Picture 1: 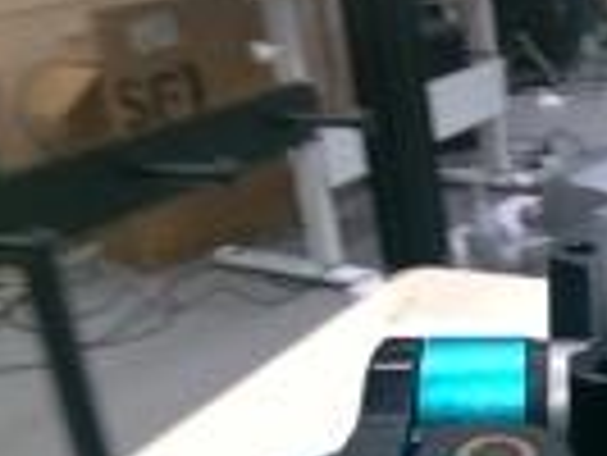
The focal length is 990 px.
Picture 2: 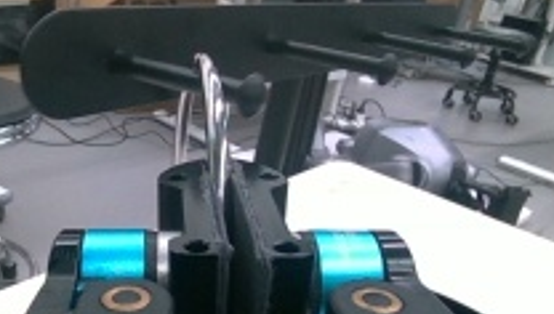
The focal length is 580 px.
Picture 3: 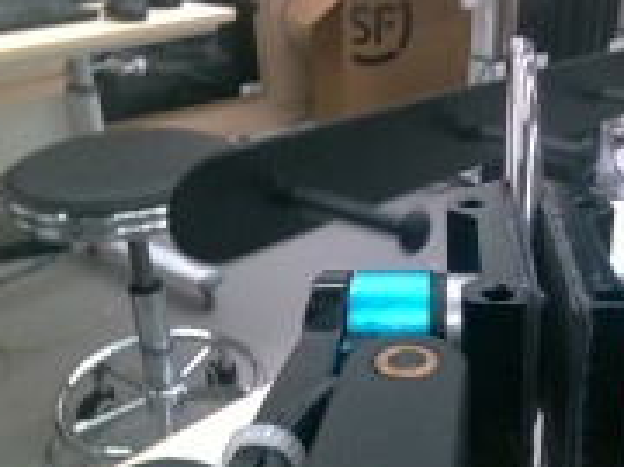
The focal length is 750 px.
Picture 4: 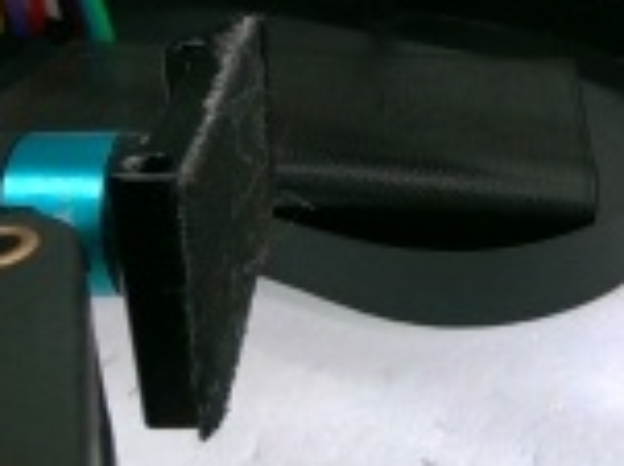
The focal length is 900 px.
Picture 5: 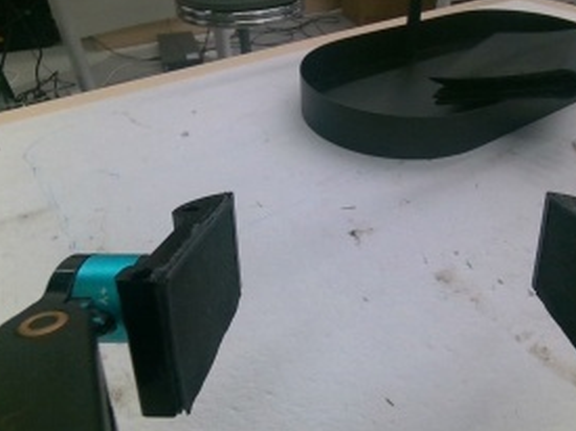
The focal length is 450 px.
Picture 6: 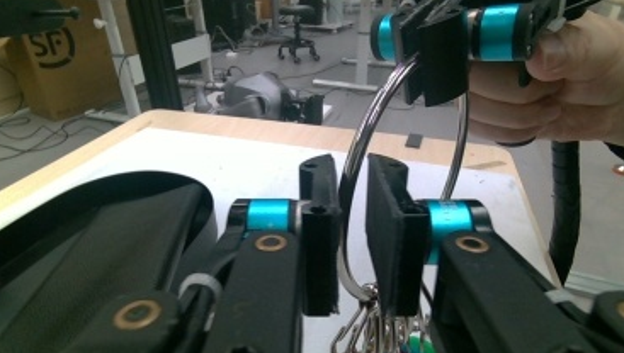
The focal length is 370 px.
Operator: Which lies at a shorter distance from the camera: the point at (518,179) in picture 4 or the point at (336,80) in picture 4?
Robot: The point at (518,179) in picture 4
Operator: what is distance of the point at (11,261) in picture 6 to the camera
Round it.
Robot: 0.3 metres
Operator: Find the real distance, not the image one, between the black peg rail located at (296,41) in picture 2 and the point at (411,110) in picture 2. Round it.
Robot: 3.1 metres
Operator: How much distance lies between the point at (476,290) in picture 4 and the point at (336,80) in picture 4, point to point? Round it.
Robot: 0.1 metres
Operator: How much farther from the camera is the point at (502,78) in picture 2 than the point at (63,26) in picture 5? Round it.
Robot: 2.8 metres
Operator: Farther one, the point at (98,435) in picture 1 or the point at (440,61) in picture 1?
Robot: The point at (440,61) in picture 1
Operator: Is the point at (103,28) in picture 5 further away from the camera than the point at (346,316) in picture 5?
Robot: Yes
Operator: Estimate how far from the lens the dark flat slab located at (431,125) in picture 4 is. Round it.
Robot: 0.3 metres
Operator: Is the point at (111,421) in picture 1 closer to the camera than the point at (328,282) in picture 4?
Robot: No
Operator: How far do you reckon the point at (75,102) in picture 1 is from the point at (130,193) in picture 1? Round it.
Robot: 2.3 metres
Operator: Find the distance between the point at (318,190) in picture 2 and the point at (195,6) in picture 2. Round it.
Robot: 0.4 metres
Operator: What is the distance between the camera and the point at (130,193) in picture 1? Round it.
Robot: 0.3 metres
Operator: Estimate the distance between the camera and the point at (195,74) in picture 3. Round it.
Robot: 2.6 metres
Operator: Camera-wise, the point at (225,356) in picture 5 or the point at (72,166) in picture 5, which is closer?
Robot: The point at (225,356) in picture 5
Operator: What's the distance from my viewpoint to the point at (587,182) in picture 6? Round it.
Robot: 1.6 metres
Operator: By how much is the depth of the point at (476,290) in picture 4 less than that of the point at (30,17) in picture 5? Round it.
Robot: 2.0 metres
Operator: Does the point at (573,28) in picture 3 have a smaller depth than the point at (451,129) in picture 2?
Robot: Yes
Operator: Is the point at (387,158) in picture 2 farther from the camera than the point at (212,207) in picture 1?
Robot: No
